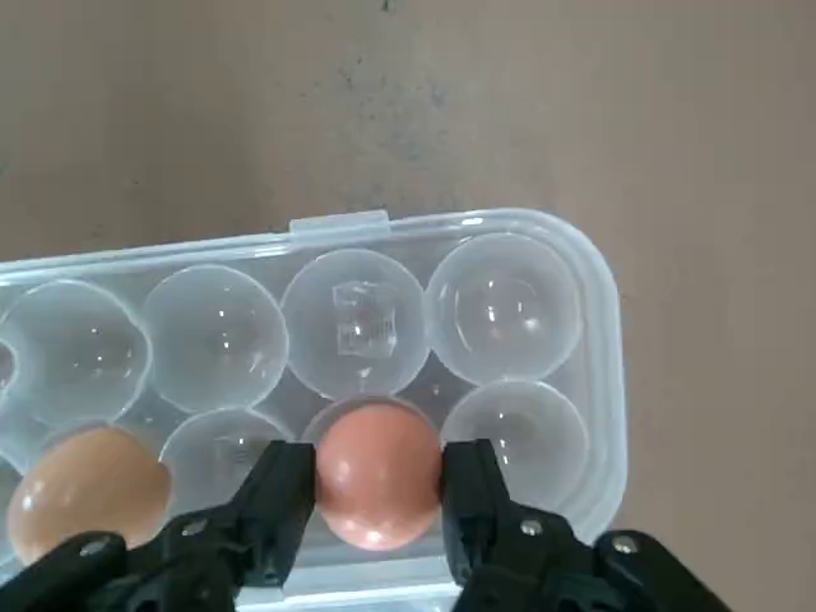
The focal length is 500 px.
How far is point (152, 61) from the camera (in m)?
0.181
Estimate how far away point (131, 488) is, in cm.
15.7
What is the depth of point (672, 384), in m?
0.186
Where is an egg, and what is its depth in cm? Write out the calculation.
Location: (378, 455)
Opposite edges: (378, 403), (378, 550)
Apparent span = 550 - 403 = 147 px
True span ≈ 3.8 cm
Distance = focal length · true span / apparent span = 500 · 3.8 / 147 = 12.9 cm
